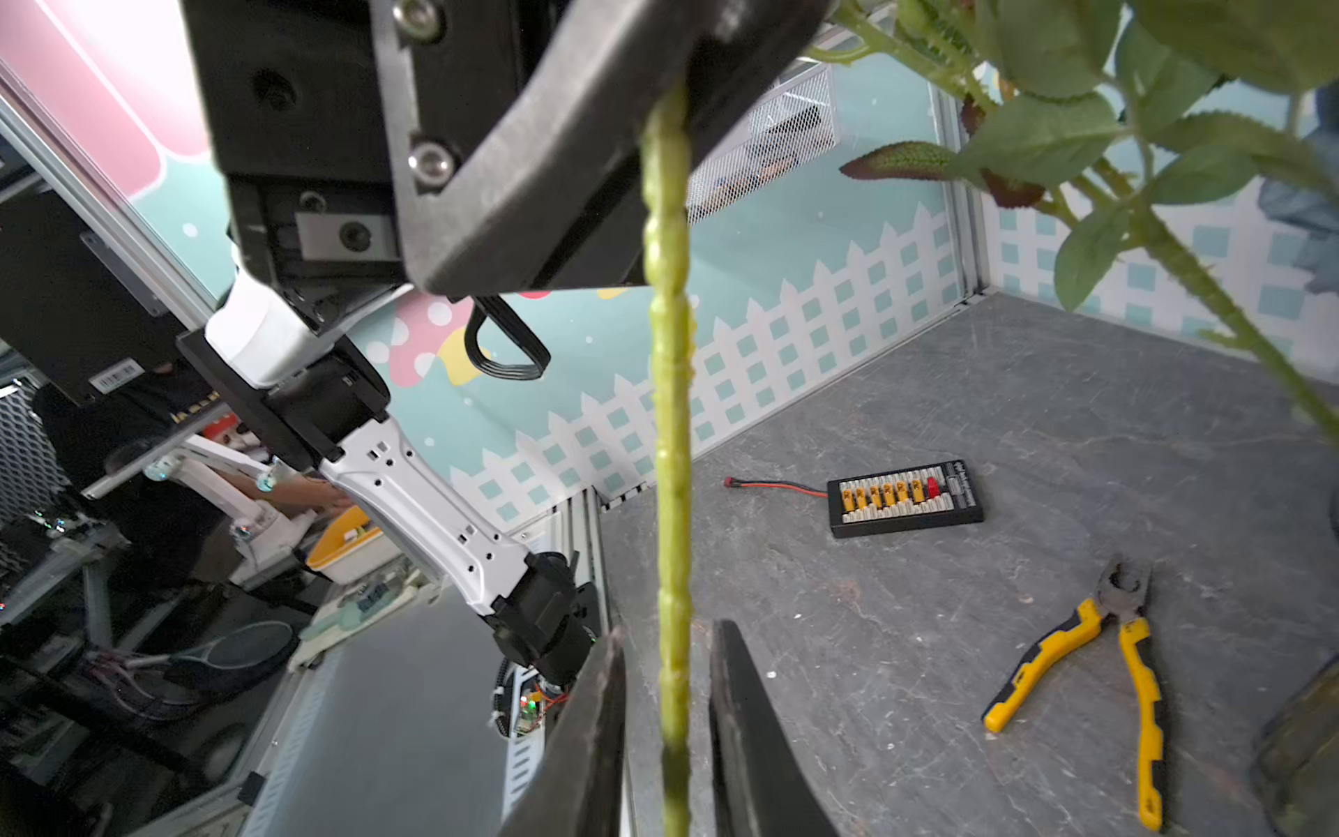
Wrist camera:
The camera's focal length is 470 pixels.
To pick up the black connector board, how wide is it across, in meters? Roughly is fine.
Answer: 0.07 meters
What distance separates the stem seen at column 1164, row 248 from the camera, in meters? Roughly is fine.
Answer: 0.16 meters
